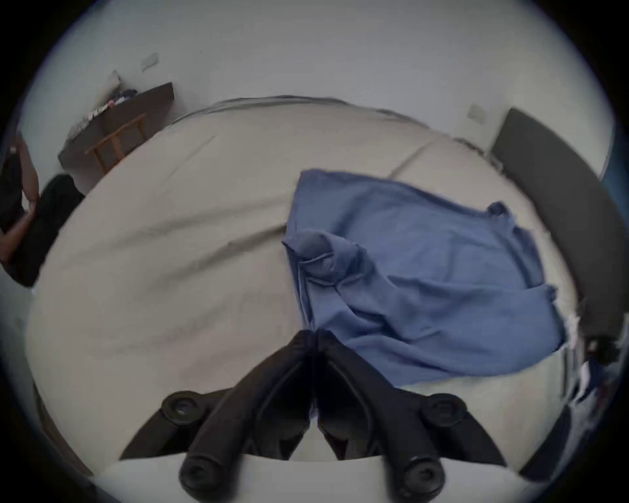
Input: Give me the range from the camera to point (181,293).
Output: Around 6.1 in.
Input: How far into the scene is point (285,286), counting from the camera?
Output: 6.9 in, roughly.
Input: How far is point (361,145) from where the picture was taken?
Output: Its depth is about 16.1 in.
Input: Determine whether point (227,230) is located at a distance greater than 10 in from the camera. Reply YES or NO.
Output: NO
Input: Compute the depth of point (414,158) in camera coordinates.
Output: Approximately 16.6 in.
